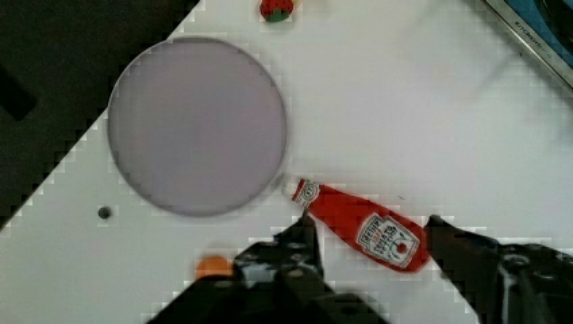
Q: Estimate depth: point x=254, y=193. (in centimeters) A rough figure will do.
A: Roughly 56 centimetres.
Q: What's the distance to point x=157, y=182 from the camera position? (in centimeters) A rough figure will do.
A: I'd estimate 55 centimetres.
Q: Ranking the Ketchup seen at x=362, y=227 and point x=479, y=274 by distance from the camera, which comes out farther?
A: My answer is the Ketchup seen at x=362, y=227.
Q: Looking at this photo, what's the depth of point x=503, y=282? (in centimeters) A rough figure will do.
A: The depth is 12 centimetres.
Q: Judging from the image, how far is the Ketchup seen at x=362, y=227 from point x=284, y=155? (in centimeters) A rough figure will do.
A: It's about 14 centimetres.
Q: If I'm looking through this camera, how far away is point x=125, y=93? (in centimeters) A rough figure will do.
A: Maybe 54 centimetres.
